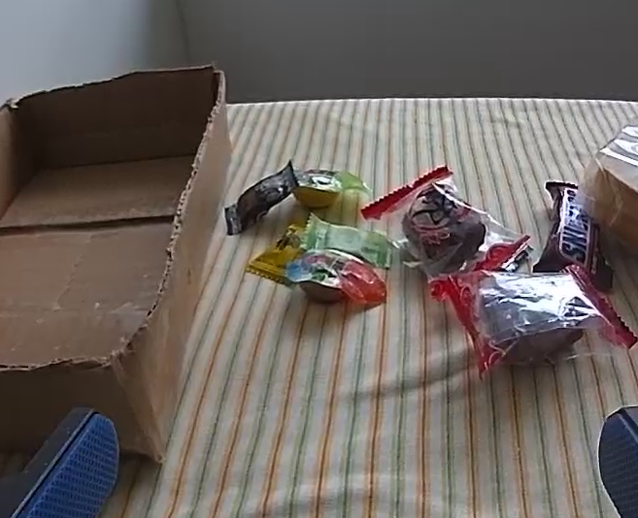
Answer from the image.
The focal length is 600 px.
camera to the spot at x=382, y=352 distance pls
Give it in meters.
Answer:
Its depth is about 0.256 m.
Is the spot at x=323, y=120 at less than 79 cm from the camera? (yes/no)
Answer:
Yes
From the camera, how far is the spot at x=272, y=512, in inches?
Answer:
The camera is 7.8 in from the spot at x=272, y=512.
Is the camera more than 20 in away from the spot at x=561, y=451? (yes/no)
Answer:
No
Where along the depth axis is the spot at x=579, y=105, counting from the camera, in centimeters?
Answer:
It's 43.1 cm away.
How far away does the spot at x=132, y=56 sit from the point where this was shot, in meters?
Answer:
About 0.676 m.
